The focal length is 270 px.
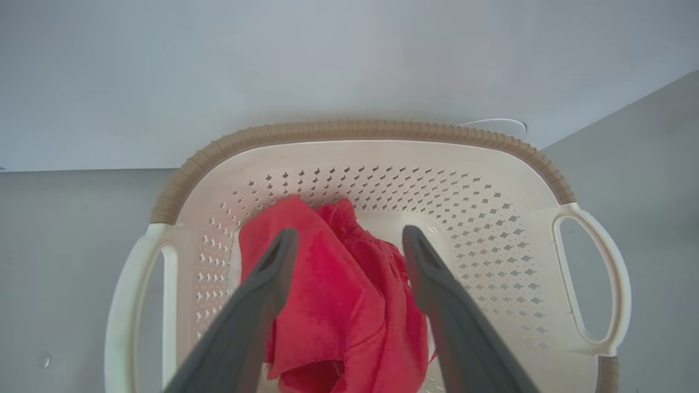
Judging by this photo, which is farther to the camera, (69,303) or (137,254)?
(69,303)

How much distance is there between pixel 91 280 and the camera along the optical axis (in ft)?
0.86

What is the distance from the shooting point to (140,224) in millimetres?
283

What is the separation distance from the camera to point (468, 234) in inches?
10.50

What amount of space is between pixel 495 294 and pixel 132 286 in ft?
0.93

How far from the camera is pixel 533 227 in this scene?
0.22m

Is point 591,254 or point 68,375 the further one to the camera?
point 591,254

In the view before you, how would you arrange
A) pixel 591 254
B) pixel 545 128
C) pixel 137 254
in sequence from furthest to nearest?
1. pixel 591 254
2. pixel 545 128
3. pixel 137 254

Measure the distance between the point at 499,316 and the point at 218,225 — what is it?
10.26 inches

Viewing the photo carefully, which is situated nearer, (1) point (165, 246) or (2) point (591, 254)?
(1) point (165, 246)

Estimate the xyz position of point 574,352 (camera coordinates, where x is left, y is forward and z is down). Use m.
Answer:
(-0.169, 0.190, 0.119)

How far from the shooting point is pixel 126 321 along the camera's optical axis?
13.4 centimetres

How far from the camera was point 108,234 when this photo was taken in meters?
0.28

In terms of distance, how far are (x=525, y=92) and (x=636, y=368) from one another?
51.2 centimetres

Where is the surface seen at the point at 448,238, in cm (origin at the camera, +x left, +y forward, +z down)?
(-10.8, 28.8, 5.1)

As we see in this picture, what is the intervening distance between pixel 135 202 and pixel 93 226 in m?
0.05

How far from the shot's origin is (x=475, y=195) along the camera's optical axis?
0.781 feet

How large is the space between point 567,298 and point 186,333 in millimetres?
275

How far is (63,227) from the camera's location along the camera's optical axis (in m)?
0.27

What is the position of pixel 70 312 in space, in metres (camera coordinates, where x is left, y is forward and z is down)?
(0.274, 0.249, 0.119)

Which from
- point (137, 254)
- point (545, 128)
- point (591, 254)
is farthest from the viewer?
point (591, 254)

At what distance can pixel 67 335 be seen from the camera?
0.24 m

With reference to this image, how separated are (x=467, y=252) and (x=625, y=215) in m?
0.42
